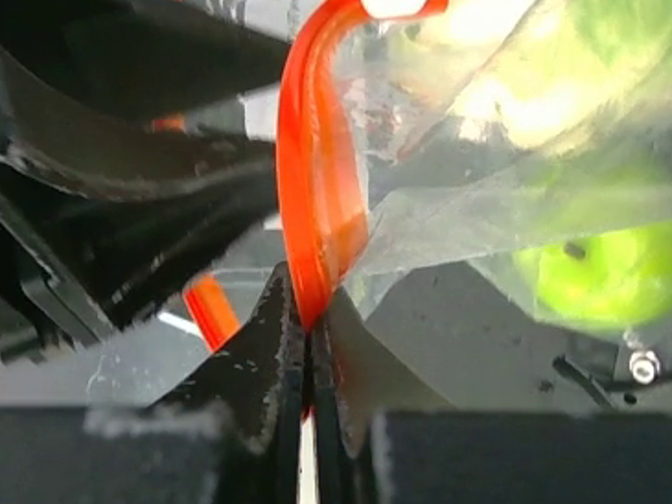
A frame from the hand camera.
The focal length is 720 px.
[request] How far does the surface at (129,252) sit from the surface at (100,298)?
[reply] 1.3 cm
[request] I'd like to know which is nearer the camera: the surface at (286,30) or the surface at (92,265).
[reply] the surface at (92,265)
[request] distance from camera to the surface at (100,298)?
[reply] 16.6 cm
[request] the camera and the surface at (256,385) more than 5 cm apart?
[reply] yes
[request] Q: distance between the surface at (286,30) and the surface at (92,265)?
[reply] 28.6 cm
[request] Between the surface at (10,85) and the surface at (92,65), which is at greater depth?
[reply] the surface at (92,65)
[request] Checking: how far is the surface at (129,252) from my camera right now?
[reply] 17.2 cm
